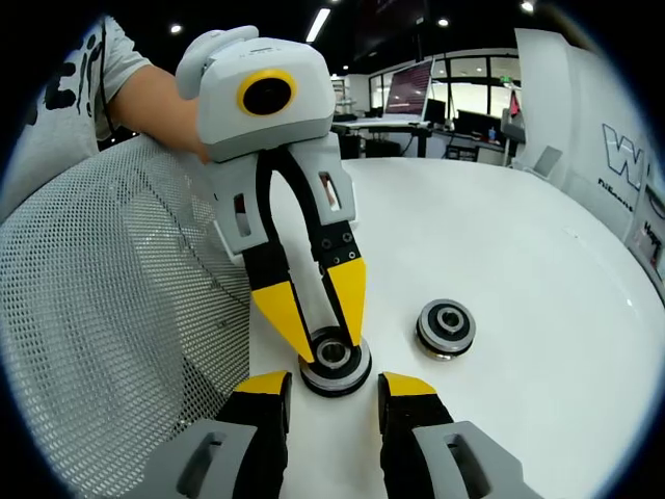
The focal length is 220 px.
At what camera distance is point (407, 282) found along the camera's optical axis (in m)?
0.187

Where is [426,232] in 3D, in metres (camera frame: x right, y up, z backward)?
(0.113, 0.041, -0.252)

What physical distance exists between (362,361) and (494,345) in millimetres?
107

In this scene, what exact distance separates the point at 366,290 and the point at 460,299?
8.4 cm

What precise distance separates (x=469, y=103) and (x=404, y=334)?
12.781 feet

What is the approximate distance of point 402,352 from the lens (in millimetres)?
136

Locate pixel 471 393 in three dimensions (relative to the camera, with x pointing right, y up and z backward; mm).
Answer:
(88, -82, -104)

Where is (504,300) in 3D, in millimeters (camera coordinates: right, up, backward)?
(158, -33, -159)

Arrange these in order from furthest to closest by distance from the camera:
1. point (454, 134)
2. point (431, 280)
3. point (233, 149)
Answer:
point (454, 134) > point (431, 280) > point (233, 149)

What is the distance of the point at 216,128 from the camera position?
0.244 ft

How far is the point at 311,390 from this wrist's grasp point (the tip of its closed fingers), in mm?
24

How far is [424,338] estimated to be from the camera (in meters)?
0.128

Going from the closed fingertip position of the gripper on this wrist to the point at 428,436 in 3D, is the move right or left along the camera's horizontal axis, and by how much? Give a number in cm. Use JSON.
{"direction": "right", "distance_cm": 2.6}

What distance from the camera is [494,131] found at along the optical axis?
5.079ft

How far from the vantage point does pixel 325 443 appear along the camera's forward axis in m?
0.093

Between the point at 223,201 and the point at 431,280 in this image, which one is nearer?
the point at 223,201

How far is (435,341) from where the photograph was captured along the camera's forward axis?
0.121 m

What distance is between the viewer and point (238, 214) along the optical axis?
0.364ft

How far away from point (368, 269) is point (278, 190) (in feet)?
0.899

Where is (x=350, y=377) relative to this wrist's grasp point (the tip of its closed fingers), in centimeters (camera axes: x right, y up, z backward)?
(0.5, 0.0, 1.6)

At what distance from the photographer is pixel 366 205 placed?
31.4 cm

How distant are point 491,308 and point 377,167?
0.435 meters

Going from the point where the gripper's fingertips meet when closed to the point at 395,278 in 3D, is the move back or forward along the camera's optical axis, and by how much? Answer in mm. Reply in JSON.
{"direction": "forward", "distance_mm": 67}

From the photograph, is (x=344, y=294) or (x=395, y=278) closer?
(x=344, y=294)

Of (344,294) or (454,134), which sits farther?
(454,134)

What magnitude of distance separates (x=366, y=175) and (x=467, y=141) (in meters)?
1.815

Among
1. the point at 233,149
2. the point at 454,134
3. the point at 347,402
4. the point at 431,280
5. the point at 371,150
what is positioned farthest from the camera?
the point at 371,150
